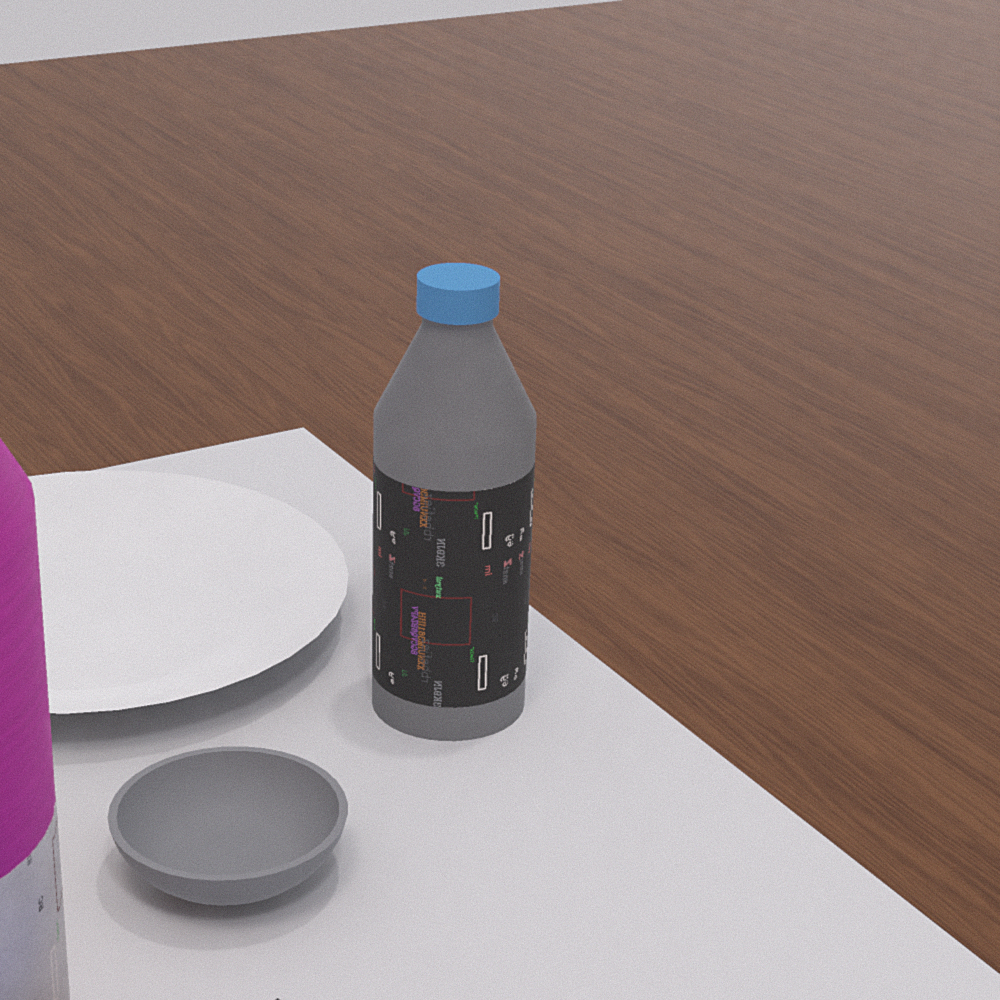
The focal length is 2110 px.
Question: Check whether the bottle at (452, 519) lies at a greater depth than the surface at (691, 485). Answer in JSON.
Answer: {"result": false}

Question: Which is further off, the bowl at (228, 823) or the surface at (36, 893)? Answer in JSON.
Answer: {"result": "bowl at (228, 823)"}

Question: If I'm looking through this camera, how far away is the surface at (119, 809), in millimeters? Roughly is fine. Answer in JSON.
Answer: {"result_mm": 719}

